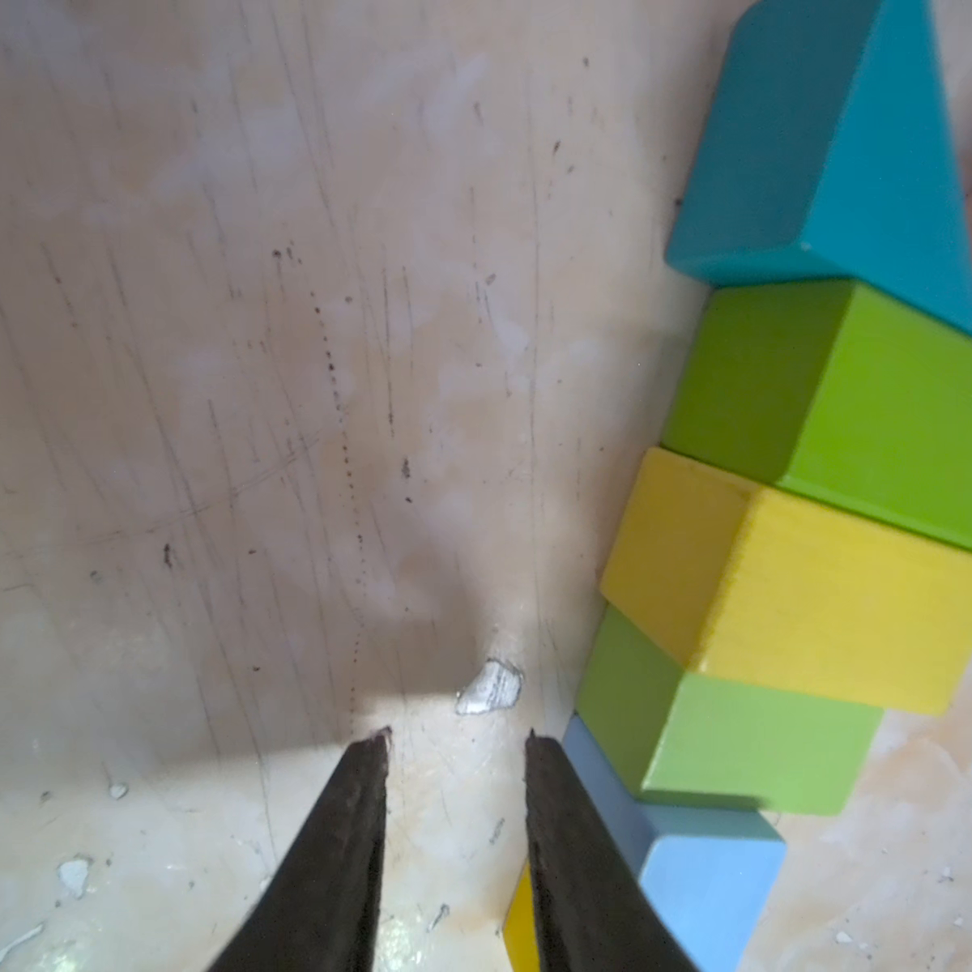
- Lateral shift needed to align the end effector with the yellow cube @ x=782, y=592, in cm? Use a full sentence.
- In the left-right direction, the yellow cube @ x=782, y=592 is displaced from the claw by 5.2 centimetres right.
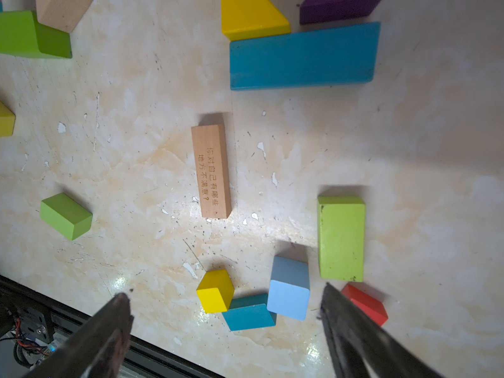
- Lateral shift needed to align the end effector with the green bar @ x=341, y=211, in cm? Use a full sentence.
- In the left-right direction, the green bar @ x=341, y=211 is displaced from the claw by 8.2 centimetres right.
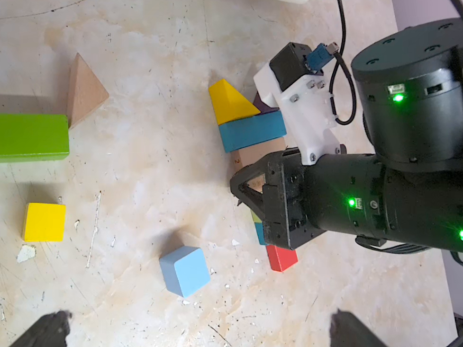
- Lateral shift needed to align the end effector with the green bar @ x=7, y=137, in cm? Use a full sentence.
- In the left-right direction, the green bar @ x=7, y=137 is displaced from the claw by 12.6 centimetres left.
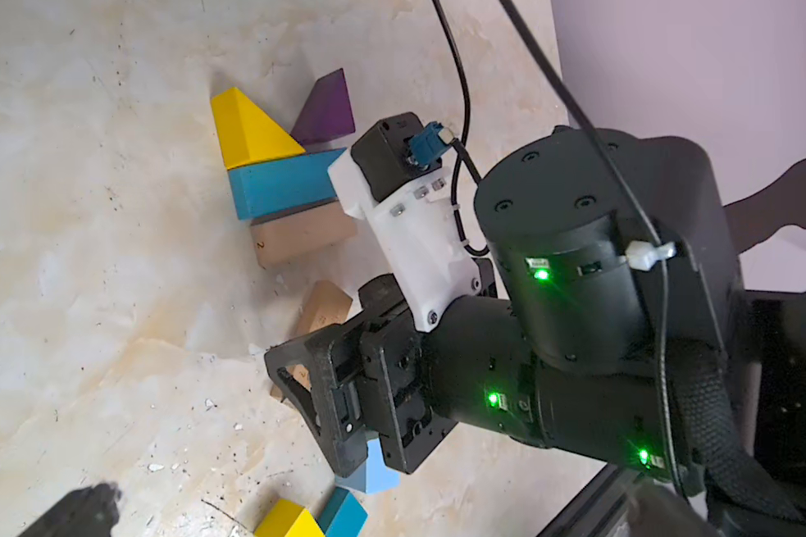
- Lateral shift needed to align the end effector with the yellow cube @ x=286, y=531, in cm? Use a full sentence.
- In the left-right direction, the yellow cube @ x=286, y=531 is displaced from the claw by 4.1 centimetres left.
